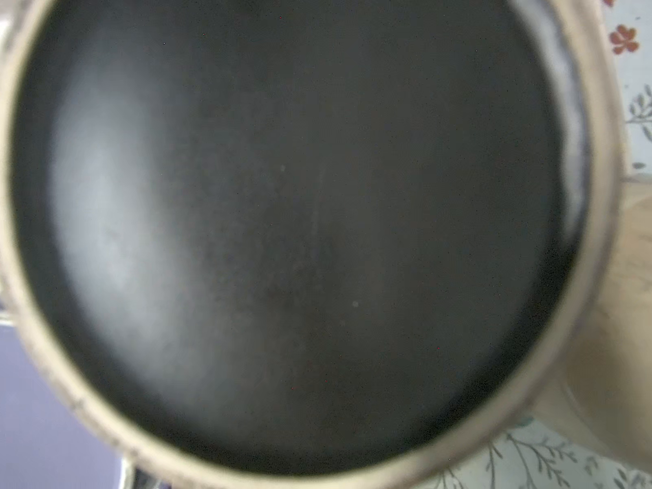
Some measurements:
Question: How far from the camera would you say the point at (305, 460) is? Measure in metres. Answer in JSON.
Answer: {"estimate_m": 0.038}

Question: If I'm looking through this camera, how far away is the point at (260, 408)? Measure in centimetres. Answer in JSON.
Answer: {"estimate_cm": 3.6}

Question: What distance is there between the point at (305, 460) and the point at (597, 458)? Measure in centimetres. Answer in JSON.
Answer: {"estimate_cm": 23.1}

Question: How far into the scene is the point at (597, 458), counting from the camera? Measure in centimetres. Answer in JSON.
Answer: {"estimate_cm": 18.1}

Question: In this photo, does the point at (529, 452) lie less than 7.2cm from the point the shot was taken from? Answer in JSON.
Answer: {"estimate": false}

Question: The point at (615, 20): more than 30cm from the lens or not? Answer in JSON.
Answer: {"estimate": false}

